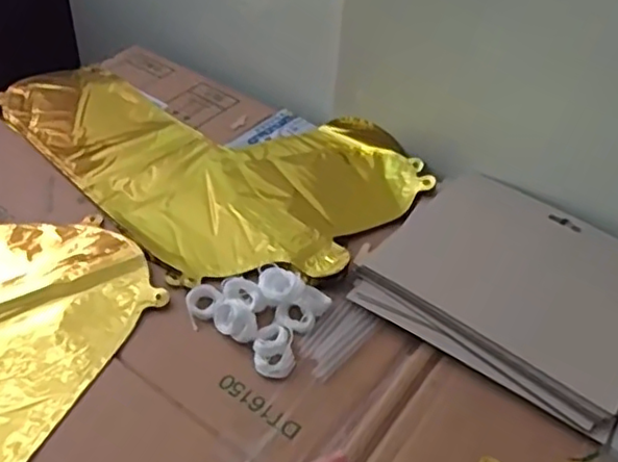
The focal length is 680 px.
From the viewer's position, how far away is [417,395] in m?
0.471

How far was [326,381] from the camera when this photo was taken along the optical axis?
47.0 cm

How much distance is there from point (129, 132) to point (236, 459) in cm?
36.2

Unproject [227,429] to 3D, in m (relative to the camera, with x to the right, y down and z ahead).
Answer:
(-0.052, 0.128, 0.435)

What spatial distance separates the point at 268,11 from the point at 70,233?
59.8cm

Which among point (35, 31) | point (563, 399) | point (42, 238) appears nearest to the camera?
point (563, 399)

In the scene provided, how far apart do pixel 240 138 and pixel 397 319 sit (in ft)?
0.844

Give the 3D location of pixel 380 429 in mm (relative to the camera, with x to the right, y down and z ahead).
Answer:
(46, 129, 449)

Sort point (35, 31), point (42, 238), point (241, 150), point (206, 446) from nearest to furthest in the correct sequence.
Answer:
point (206, 446)
point (42, 238)
point (241, 150)
point (35, 31)

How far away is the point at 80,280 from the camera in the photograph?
508 millimetres

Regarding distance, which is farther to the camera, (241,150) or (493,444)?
(241,150)

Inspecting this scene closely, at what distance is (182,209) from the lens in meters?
0.582

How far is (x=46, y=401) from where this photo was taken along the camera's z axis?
440 mm

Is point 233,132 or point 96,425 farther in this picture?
point 233,132

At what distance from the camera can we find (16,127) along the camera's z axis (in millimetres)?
645

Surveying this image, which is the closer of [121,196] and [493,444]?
[493,444]

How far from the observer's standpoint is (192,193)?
60.0 cm

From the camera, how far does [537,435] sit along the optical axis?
17.95 inches

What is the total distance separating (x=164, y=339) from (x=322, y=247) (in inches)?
5.82

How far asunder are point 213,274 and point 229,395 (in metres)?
0.109

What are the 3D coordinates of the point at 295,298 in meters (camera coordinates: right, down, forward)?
(-0.010, 0.049, 0.499)

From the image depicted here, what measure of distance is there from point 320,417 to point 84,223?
0.257 meters

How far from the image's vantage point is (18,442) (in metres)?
0.416
